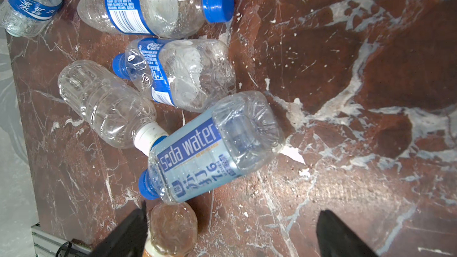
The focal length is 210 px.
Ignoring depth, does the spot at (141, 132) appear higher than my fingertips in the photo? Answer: yes
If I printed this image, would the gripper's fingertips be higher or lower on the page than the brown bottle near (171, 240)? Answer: higher
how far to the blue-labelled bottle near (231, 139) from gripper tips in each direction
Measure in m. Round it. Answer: 0.00 right, 0.00 up, 0.05 forward
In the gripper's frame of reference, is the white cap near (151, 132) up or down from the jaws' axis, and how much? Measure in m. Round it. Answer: 0.04 down
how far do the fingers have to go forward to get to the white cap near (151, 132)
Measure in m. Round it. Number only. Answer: 0.12
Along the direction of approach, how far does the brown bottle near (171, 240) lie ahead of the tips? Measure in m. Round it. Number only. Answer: 0.06
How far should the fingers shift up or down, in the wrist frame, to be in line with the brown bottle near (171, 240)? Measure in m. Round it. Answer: 0.12 down
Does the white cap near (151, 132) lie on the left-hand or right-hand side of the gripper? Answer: left
